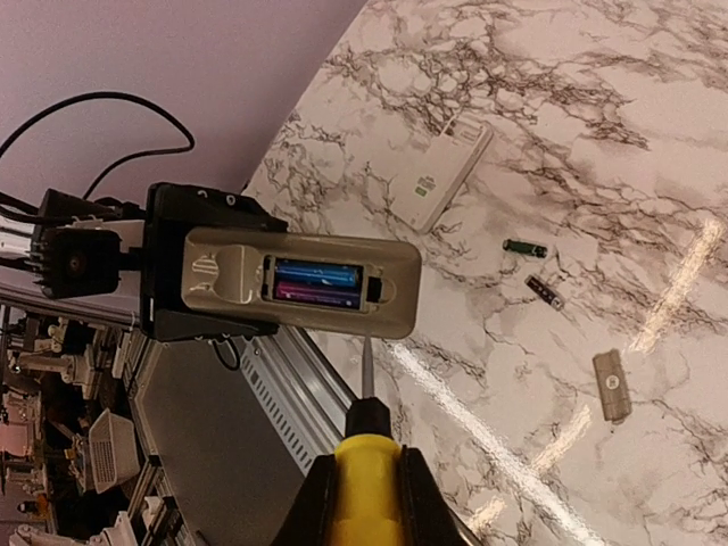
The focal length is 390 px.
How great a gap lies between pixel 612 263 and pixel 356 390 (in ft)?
0.983

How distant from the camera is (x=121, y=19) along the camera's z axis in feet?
1.514

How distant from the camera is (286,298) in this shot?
0.635 ft

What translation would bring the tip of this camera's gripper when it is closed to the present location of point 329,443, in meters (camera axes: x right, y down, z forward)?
(-0.033, 0.155, 0.344)

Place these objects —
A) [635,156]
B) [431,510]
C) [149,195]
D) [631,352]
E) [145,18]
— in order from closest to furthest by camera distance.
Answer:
[431,510], [149,195], [631,352], [635,156], [145,18]

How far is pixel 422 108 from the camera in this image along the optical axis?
46.2cm

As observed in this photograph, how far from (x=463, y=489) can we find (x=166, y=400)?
652mm

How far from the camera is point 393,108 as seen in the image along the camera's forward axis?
0.496 metres

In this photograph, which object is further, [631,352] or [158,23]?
[158,23]

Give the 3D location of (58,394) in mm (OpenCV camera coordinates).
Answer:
(-2518, 1051, 2558)

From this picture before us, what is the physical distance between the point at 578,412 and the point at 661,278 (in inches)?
5.20

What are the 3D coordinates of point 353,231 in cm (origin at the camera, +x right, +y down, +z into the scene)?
(-0.3, -4.9, 49.3)

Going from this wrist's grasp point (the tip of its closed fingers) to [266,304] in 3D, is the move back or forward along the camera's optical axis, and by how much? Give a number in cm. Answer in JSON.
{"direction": "forward", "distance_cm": 10.1}

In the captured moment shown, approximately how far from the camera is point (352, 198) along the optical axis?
0.507m

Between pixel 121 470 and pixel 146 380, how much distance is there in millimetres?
451

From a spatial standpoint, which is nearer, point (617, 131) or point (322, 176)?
point (617, 131)

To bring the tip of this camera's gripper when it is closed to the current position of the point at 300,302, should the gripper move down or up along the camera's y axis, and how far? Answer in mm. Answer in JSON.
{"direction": "up", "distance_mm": 35}

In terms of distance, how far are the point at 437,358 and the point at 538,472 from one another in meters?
0.150

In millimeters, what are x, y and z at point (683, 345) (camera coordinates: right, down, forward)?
(260, 60, 232)

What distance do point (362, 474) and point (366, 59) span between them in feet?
2.003

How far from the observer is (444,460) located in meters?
0.346

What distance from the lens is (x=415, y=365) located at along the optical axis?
392 mm

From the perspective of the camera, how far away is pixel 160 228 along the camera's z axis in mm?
214

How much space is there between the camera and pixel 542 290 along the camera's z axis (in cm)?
31.9

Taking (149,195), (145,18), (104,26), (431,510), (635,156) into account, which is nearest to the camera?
(431,510)

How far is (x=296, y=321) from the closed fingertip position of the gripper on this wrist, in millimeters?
109

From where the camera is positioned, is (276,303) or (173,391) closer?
(276,303)
